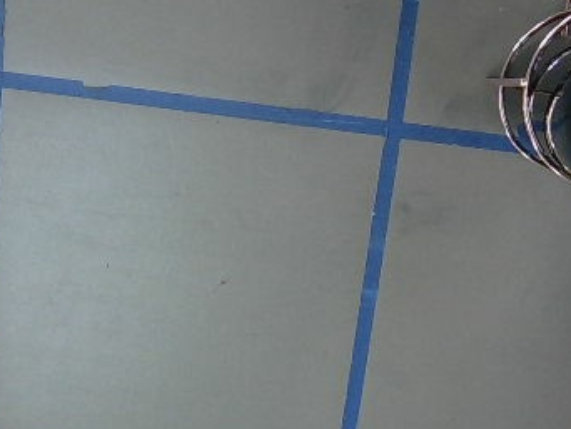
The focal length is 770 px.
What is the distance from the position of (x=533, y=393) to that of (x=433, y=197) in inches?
5.63

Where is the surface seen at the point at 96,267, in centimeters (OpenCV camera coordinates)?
(-11.9, 3.4, 49.8)

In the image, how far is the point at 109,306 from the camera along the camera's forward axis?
503 millimetres

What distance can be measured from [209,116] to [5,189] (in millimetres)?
137

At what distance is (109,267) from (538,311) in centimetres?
27.2

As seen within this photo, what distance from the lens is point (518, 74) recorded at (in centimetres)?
44.9

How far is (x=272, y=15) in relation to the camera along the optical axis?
1.498 ft

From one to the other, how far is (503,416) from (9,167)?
350 millimetres

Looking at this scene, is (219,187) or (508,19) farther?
(219,187)

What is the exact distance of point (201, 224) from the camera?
1.595 feet

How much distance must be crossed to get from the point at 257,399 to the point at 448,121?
216 mm

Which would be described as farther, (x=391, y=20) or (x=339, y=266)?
(x=339, y=266)

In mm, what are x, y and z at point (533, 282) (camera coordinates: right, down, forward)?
(154, 43, 473)

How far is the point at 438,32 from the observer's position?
0.449 m

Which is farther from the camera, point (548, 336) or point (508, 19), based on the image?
point (548, 336)

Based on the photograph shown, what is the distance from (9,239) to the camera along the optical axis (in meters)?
0.500

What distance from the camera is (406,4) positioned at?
1.470ft

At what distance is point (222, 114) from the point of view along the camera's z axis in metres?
0.471

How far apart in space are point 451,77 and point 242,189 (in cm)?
14.4

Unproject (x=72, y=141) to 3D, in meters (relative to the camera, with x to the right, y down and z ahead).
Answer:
(-0.130, -0.045, 0.483)

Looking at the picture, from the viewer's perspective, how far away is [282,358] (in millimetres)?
498

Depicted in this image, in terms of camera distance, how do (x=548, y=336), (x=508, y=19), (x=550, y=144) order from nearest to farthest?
1. (x=550, y=144)
2. (x=508, y=19)
3. (x=548, y=336)

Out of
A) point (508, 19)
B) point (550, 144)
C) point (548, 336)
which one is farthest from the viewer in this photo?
point (548, 336)
